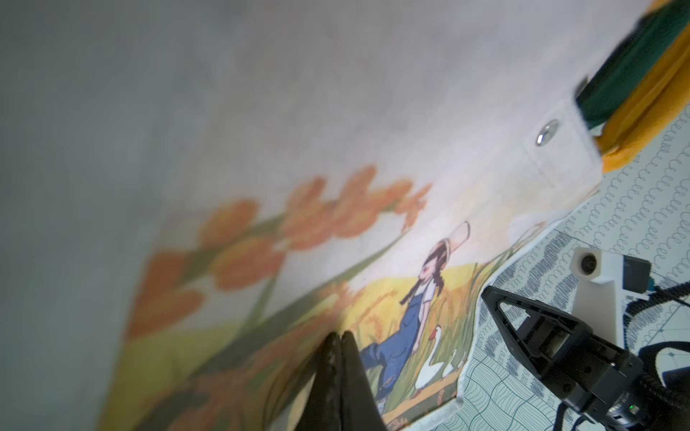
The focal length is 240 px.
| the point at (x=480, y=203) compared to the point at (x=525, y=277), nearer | the point at (x=480, y=203) |
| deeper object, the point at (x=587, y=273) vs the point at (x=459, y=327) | the point at (x=587, y=273) |
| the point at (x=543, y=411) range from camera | 0.58m |
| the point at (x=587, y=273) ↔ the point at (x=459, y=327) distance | 0.17m |
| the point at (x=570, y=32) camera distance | 0.06m |
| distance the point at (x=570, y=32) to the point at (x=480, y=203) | 0.07m |
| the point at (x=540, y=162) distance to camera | 0.12m |
